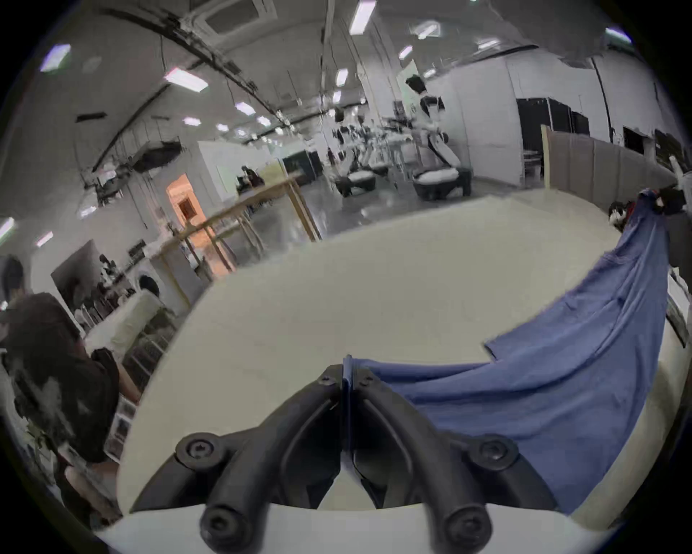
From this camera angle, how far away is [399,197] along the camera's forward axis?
9.017 ft

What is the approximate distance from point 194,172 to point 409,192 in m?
6.387

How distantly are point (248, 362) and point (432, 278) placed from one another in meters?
0.500

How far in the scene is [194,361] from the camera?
1.597ft

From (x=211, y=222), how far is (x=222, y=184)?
5.602 meters

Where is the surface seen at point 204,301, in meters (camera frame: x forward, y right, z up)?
(0.809, -0.666, -0.112)

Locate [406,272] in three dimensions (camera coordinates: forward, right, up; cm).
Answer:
(53.6, 16.2, 1.3)

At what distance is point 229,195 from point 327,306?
703.8 centimetres

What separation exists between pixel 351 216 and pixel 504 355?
100.75 inches

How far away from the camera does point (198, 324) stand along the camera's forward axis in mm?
658

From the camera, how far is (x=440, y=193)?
6.799 ft

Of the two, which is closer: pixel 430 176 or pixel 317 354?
pixel 317 354

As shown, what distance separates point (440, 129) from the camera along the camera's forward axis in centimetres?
172.1

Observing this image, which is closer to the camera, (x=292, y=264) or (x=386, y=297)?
(x=386, y=297)

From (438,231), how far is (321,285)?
1.473ft

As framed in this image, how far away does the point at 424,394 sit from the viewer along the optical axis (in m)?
0.221

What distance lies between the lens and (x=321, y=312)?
1.681 feet

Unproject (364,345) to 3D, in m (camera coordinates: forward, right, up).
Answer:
(0.391, 0.037, -0.134)

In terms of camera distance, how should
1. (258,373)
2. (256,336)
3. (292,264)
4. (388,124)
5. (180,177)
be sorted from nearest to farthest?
1. (258,373)
2. (256,336)
3. (292,264)
4. (388,124)
5. (180,177)

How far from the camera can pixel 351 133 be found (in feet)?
9.370

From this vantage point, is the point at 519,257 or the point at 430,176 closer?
the point at 519,257

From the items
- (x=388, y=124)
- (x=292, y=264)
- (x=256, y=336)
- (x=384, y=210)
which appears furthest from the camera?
(x=384, y=210)

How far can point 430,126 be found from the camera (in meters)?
1.652
